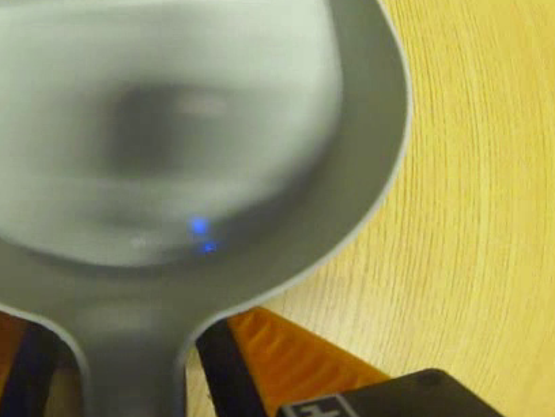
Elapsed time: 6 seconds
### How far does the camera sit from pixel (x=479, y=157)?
approximately 20.3 centimetres

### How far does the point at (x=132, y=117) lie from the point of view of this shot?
approximately 15.6 centimetres

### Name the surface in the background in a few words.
a light wood-grain surface

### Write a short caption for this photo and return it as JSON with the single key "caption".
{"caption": "A shiny grey rounded object with a narrow neck, seen up close"}

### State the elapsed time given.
6 seconds

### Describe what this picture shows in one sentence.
A blurry close-up shows a glossy grey rounded object with a narrow neck, with orange and black parts visible below it against a yellowish wood-grain background.

